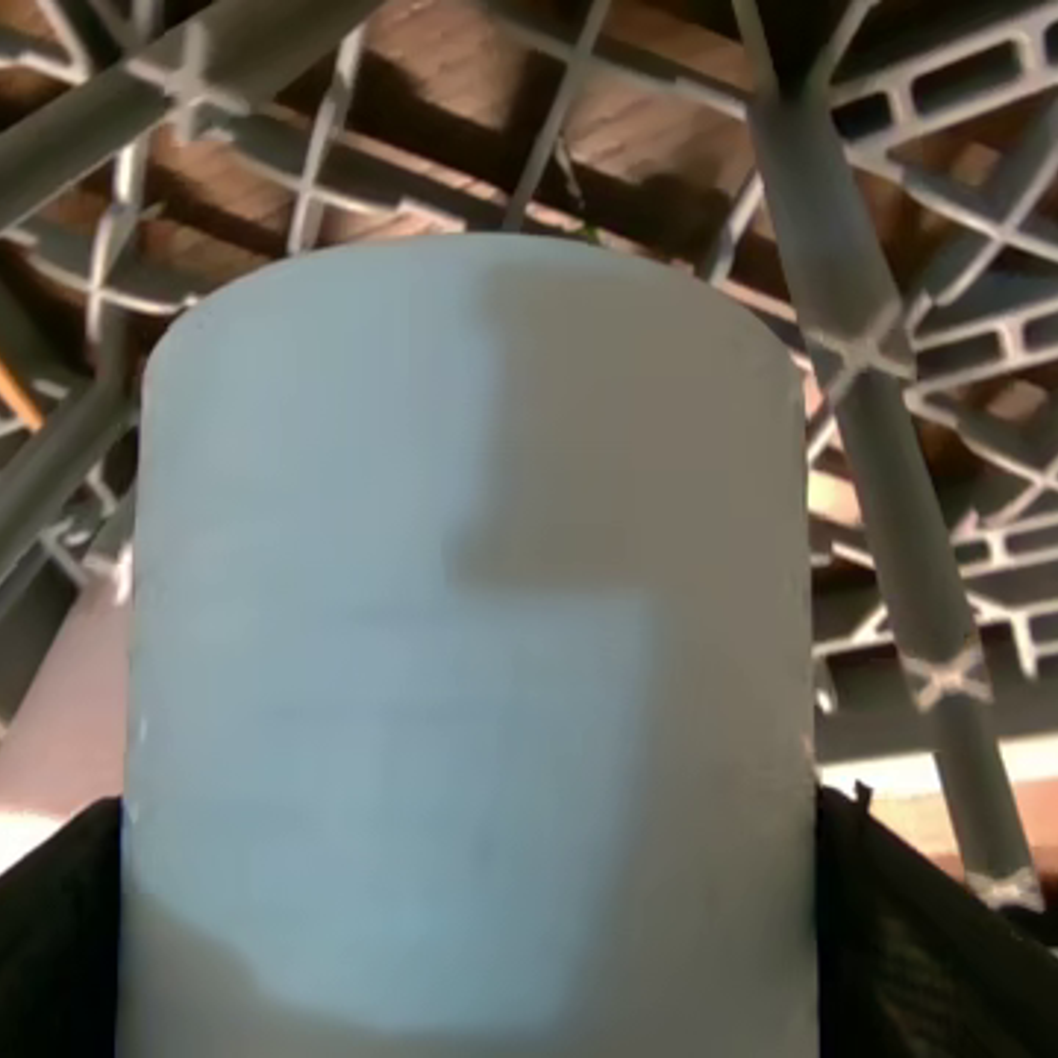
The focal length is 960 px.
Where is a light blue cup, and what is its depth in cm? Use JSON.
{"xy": [462, 615], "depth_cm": 7.1}
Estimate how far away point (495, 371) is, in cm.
7.3
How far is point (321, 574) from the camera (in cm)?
7.3
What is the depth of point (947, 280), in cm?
16.5
